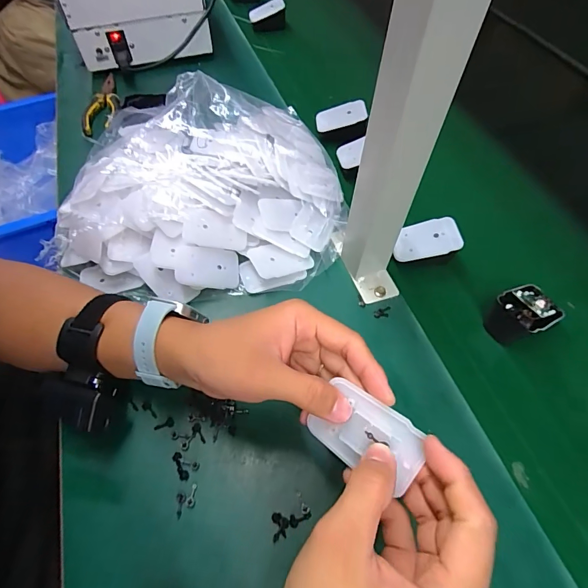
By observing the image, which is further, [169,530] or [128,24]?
[128,24]

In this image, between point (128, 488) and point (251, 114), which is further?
point (251, 114)

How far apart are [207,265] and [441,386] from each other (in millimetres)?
252

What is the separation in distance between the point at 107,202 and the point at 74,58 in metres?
0.447

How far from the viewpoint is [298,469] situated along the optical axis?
319 millimetres

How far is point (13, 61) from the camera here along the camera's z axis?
4.017 ft

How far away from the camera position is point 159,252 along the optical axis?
1.283ft

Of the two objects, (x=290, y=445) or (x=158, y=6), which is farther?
(x=158, y=6)

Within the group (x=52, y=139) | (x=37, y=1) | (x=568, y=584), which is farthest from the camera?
(x=37, y=1)

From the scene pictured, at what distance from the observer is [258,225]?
418 millimetres

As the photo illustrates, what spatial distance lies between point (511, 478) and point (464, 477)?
16.5 cm

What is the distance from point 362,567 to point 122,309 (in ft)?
0.785

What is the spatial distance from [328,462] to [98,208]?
0.348 meters

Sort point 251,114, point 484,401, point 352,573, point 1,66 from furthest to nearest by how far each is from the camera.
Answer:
point 1,66
point 251,114
point 484,401
point 352,573

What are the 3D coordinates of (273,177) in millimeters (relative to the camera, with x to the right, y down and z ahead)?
(-24, -135, 440)

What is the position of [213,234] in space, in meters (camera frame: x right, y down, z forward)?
(-0.087, -0.064, 0.406)

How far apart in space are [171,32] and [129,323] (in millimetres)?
547

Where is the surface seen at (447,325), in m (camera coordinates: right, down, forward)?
(0.153, 0.031, 0.397)

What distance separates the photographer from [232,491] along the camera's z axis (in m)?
0.311

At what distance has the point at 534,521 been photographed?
312 millimetres

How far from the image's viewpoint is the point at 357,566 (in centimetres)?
18.4

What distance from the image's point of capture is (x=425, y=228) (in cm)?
42.4

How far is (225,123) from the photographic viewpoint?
1.475 ft
